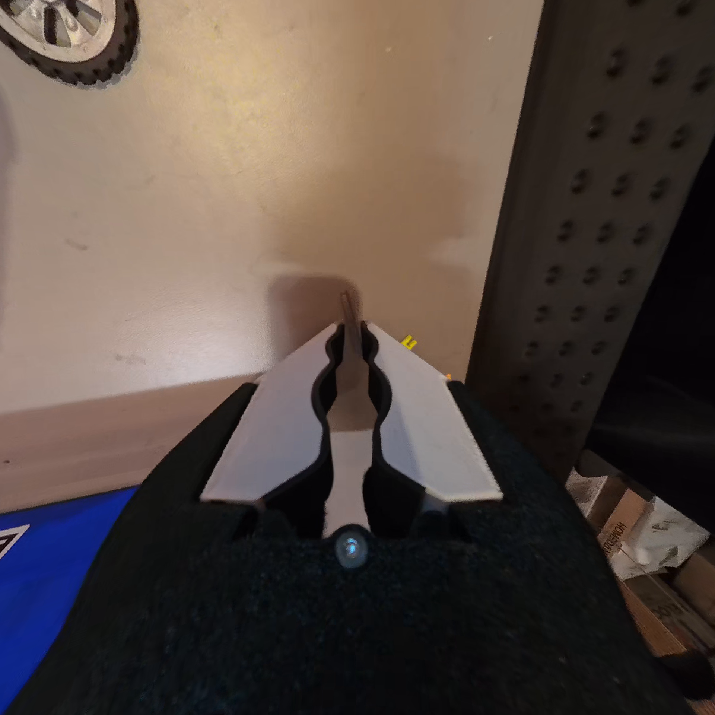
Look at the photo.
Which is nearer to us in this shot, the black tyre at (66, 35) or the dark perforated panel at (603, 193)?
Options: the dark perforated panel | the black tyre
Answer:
the black tyre
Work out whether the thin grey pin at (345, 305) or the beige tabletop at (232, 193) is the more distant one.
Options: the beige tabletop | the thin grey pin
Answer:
the thin grey pin
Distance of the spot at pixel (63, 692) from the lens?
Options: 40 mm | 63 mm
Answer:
40 mm
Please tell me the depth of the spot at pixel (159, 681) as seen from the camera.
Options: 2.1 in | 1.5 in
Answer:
1.5 in
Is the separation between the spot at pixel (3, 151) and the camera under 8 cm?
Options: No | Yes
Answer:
No
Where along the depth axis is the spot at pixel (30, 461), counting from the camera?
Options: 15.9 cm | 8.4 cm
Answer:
15.9 cm
